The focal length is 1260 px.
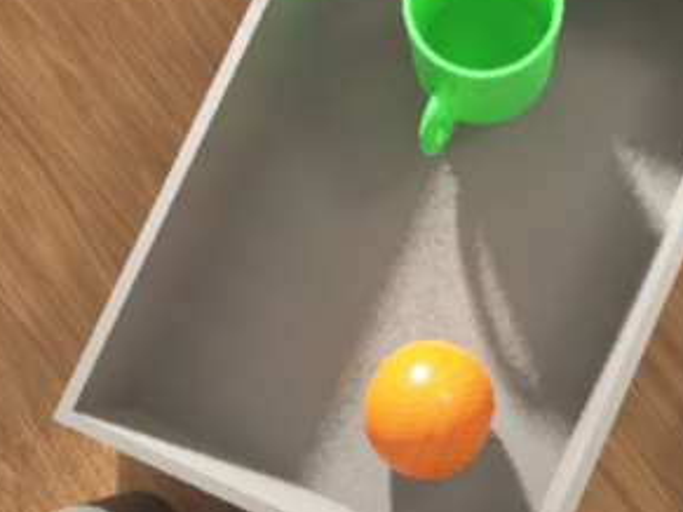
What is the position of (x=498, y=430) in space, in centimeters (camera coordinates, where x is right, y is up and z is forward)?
(9.4, -10.4, 74.7)

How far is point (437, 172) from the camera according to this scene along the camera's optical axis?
76.8 centimetres

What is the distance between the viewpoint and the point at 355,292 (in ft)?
2.512

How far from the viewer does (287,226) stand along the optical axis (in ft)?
2.542

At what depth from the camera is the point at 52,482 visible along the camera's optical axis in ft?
2.548

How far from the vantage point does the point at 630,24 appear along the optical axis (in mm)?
765

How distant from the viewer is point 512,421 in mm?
747

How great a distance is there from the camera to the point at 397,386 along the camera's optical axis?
685mm

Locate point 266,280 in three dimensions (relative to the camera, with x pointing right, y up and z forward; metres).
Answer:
(-0.045, -0.015, 0.773)

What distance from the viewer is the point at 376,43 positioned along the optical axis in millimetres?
781

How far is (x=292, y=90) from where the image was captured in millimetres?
784
